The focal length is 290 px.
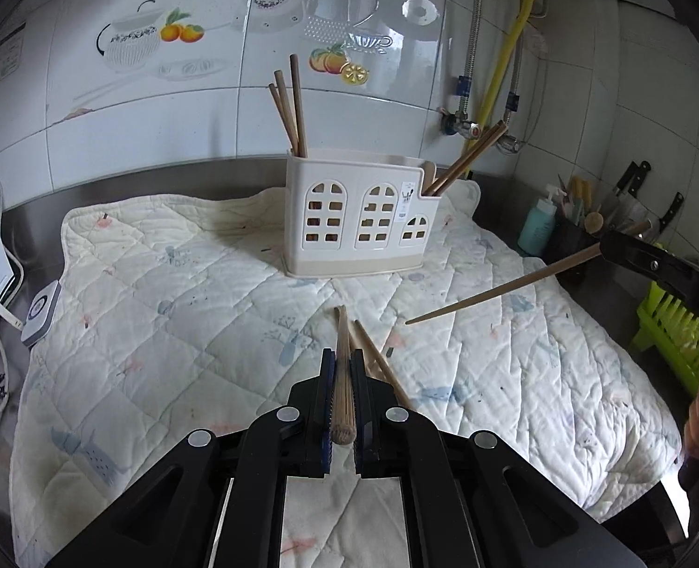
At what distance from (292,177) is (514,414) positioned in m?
0.32

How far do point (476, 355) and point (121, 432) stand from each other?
33.3 cm

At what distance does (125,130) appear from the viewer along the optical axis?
10.71 inches

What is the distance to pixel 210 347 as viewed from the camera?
0.768ft

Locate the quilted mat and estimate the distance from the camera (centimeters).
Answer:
[178,309], 26.3 centimeters

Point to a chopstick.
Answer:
(342, 394)

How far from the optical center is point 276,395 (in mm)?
209

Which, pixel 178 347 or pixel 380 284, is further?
pixel 380 284

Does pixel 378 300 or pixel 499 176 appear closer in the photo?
pixel 378 300

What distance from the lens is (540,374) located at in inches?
10.01

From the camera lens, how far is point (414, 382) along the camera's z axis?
0.24m

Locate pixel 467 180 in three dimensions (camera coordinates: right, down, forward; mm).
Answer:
(247, -216, 536)

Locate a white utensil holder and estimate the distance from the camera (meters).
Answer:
(356, 221), 0.319 meters

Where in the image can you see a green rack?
(673, 328)

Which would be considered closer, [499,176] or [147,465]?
[147,465]

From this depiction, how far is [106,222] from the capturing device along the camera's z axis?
30.0cm

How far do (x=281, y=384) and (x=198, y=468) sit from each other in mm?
170

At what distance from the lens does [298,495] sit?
14.7 centimetres

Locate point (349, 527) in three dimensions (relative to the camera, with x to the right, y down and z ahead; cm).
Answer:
(0.1, 15.3, 13.3)

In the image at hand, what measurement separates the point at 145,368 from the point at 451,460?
0.811 ft

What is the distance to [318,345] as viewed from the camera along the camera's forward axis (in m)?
0.26
